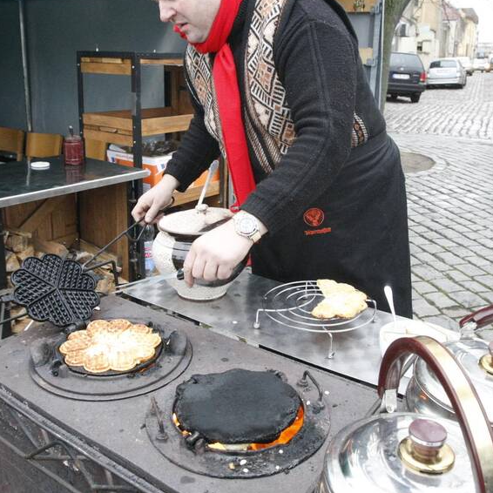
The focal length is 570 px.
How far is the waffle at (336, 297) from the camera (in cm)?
165.8
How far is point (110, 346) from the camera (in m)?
1.478
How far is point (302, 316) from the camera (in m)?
1.761
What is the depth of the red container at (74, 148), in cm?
400.4
